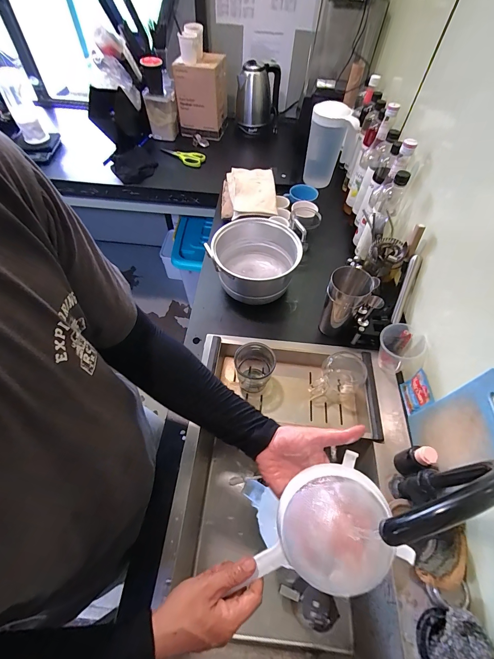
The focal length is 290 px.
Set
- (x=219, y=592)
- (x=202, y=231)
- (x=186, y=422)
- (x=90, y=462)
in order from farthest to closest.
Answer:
(x=202, y=231)
(x=186, y=422)
(x=219, y=592)
(x=90, y=462)

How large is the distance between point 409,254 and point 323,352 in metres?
0.295

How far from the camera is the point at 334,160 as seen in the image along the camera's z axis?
1062 mm

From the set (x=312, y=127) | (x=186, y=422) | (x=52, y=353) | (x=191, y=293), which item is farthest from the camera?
(x=191, y=293)

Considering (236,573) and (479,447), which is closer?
(236,573)

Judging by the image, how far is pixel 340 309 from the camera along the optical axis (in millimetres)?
686

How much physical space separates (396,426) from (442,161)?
0.656m

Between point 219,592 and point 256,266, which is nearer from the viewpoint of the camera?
point 219,592

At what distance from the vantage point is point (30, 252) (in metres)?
0.220

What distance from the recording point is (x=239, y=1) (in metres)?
1.080

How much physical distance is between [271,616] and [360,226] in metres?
0.962

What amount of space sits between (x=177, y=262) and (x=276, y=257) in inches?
31.80

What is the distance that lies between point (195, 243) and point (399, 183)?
112.0 centimetres

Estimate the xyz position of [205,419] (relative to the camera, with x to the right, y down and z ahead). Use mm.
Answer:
(-60, 130, 419)

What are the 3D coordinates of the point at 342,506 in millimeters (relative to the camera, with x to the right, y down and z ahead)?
(111, 205, 337)

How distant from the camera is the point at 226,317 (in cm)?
76.6

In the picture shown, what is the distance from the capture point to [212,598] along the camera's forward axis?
13.45 inches

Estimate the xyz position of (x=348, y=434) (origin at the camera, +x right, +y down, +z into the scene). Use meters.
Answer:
(0.132, 0.137, 0.378)

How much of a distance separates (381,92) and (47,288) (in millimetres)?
1155

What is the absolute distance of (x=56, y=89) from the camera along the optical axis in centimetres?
147.9

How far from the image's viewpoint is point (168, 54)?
3.556ft

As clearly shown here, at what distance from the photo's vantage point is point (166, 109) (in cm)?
117.7

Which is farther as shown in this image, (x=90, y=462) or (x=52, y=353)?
(x=90, y=462)
